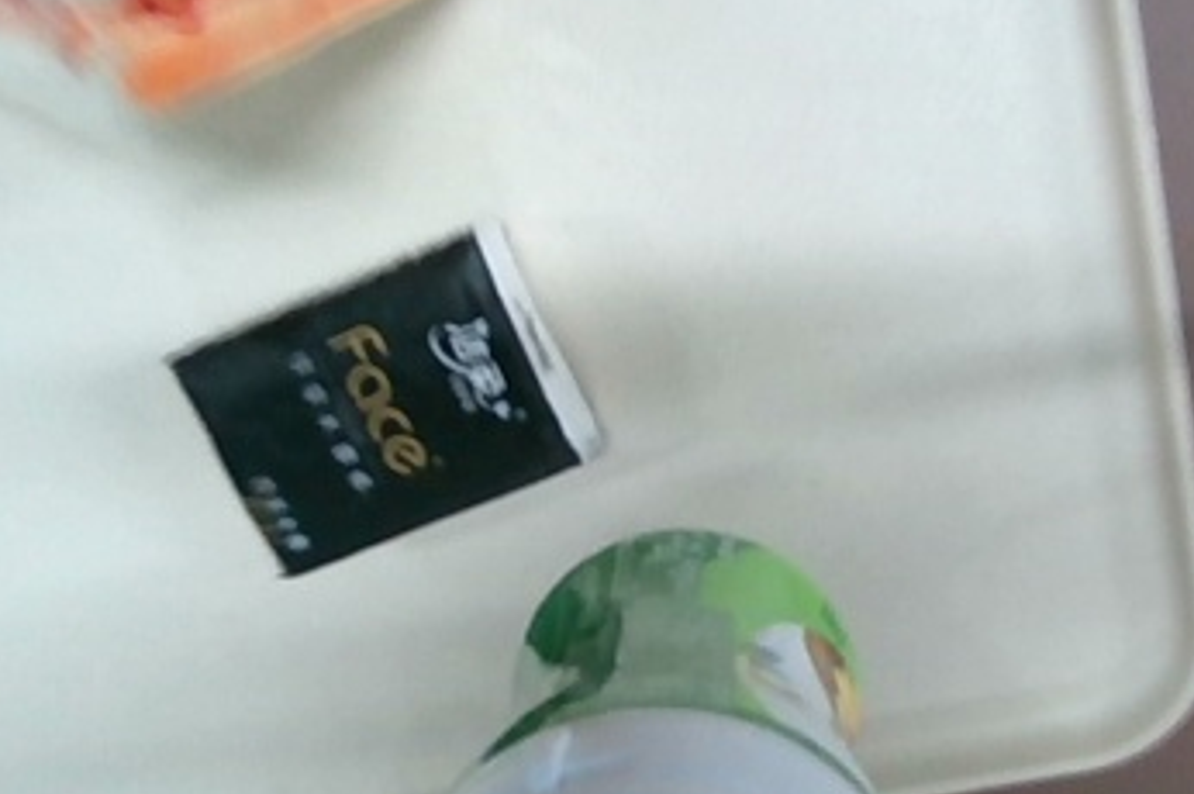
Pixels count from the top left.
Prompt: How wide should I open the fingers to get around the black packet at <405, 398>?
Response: 0.052 metres

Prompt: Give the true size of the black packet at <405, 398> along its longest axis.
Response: 0.074 metres

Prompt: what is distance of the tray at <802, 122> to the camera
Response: 0.284 metres

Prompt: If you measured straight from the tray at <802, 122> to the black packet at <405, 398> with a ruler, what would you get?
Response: 0.102 metres

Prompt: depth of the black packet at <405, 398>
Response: 0.274 metres

